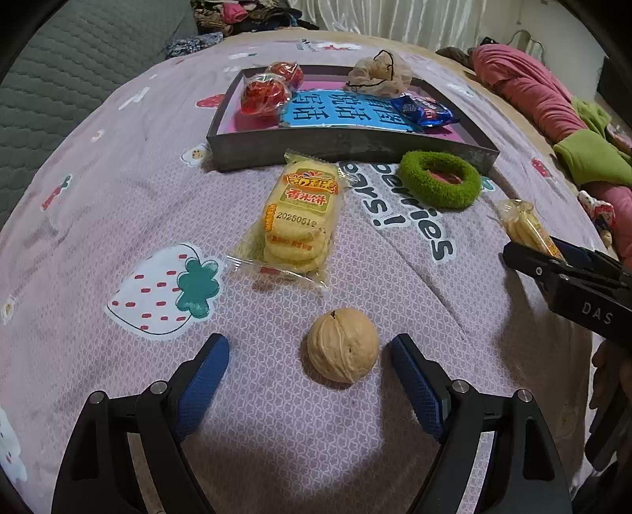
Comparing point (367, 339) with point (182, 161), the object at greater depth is point (182, 161).
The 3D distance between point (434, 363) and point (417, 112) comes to 28.3 cm.
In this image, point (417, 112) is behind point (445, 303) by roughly 10.4 cm.
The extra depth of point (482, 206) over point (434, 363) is 8.8 cm.
